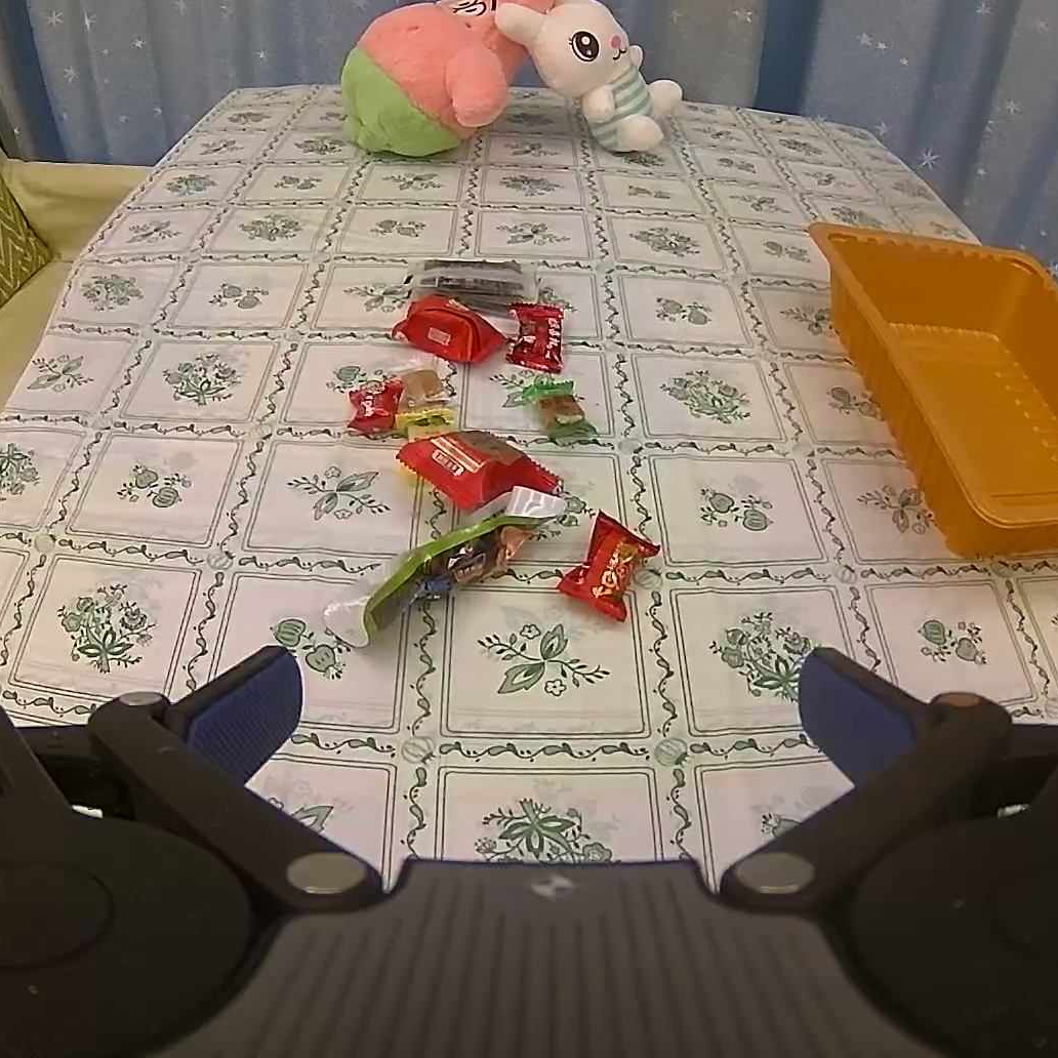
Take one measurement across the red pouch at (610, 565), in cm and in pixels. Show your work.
Physical span ≈ 3.8 cm
Endpoints: (590, 604), (629, 531)
Apparent span = √((629 − 590)² + (604 − 531)²) = 83 px
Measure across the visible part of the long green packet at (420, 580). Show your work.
Physical span ≈ 11.8 cm
Endpoints: (332, 632), (562, 498)
Apparent span = √((562 − 332)² + (632 − 498)²) = 266 px
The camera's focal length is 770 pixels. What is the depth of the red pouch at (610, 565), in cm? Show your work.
Depth = focal length × physical span ÷ apparent span = 770 × 3.8 ÷ 83 = 35.3 cm
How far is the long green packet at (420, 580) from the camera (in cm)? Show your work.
Depth = focal length × physical span ÷ apparent span = 770 × 11.8 ÷ 266 = 34.2 cm
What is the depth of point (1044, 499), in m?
0.410
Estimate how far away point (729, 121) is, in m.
0.795
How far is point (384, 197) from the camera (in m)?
0.587
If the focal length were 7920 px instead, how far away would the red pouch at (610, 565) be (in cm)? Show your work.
Depth = focal length × physical span ÷ apparent span = 7920 × 3.8 ÷ 83 = 362.6 cm
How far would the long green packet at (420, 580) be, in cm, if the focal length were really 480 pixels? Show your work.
Depth = focal length × physical span ÷ apparent span = 480 × 11.8 ÷ 266 = 21.3 cm
